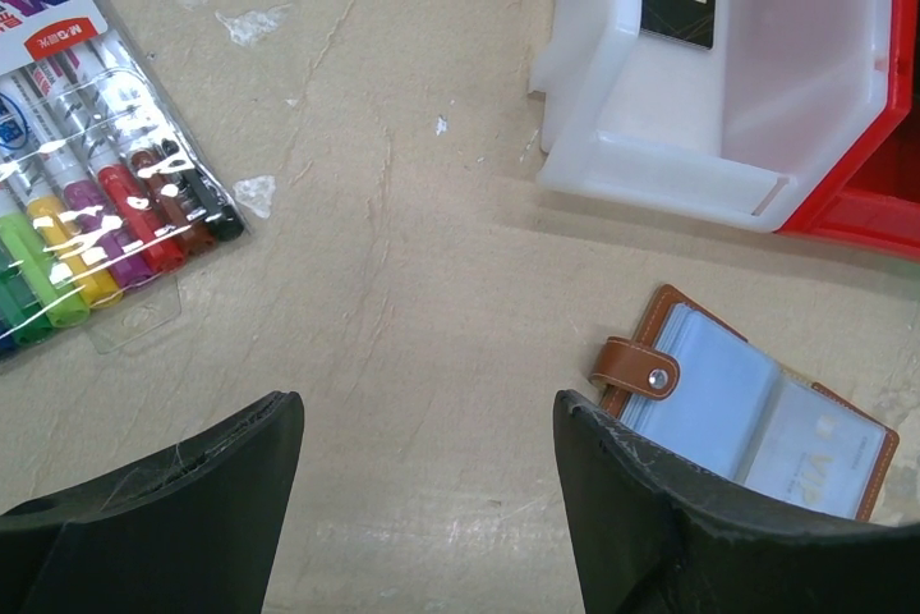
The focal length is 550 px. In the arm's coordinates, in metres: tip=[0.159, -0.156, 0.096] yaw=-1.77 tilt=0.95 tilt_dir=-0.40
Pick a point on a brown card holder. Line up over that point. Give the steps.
Brown card holder: at (635, 370)
Spot straight below the gripper: (377, 389)
Gap right in the image ≈ 0.111 m
Gap up in the image ≈ 0.009 m
Image right, in the arm's axes = (cos(yaw), sin(yaw)) = (cos(-1.77), sin(-1.77)) = (-0.198, -0.980)
Image up, in the arm's axes = (-sin(yaw), cos(yaw)) = (0.980, -0.198)
Move = gap right * image right + gap up * image up = 0.111 * (-0.198, -0.980) + 0.009 * (0.980, -0.198) = (-0.013, -0.111) m
New position = tip + move = (0.159, -0.156) + (-0.013, -0.111) = (0.146, -0.267) m
Length of the move = sqrt((-0.013)^2 + (-0.111)^2) = 0.112 m
Lined up already (within 0.02 m)? 0.112 >= 0.02, so no
